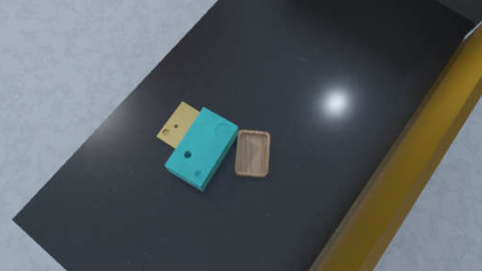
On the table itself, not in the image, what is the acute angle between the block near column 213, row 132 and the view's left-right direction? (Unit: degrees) 60
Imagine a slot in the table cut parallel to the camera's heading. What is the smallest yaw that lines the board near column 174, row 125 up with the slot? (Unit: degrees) 29
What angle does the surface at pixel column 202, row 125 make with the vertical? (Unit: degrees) 90
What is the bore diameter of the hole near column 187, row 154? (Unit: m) 0.019
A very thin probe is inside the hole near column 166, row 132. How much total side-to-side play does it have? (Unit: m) 0.020
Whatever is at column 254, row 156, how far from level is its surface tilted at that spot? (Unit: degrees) 0
